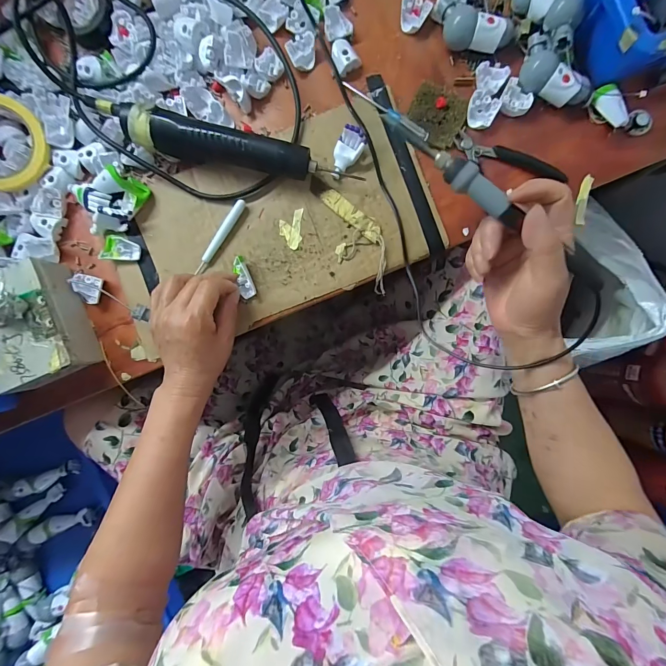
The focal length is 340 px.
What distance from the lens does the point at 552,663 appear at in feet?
0.448

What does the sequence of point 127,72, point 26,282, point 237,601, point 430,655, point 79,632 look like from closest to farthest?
point 430,655 < point 237,601 < point 79,632 < point 26,282 < point 127,72

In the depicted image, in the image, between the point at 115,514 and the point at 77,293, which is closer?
the point at 115,514

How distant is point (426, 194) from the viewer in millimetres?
386

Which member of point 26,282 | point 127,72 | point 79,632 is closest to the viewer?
point 79,632

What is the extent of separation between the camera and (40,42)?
15.90 inches

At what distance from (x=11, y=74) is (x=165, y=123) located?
234mm

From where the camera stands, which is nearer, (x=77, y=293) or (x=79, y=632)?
(x=79, y=632)

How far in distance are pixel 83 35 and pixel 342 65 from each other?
29.4 cm

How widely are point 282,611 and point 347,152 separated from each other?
39.3 centimetres

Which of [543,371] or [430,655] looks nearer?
[430,655]

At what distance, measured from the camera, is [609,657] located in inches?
5.43

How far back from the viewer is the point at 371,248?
0.388 m

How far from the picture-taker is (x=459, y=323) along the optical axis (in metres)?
0.440

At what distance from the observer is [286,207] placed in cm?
39.4

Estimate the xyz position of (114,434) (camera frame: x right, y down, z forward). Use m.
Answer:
(-0.284, 0.132, 0.445)

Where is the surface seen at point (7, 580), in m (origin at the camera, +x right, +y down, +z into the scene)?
(-0.568, 0.432, 0.598)

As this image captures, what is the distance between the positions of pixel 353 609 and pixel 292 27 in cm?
52.6

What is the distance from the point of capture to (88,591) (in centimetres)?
28.1

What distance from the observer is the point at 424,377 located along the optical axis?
18.02 inches

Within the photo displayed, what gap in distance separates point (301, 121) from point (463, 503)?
408 millimetres

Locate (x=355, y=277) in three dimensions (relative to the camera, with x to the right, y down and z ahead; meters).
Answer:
(0.026, -0.064, 0.392)

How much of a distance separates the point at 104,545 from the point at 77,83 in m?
0.487
